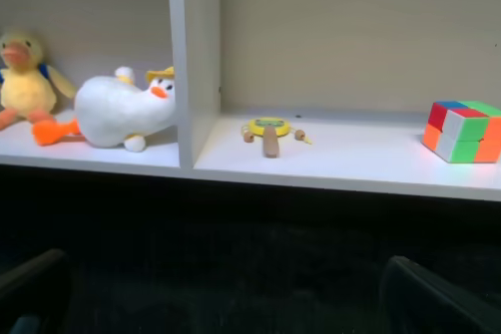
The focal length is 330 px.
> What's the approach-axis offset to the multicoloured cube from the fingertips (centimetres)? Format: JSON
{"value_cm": 22.5}
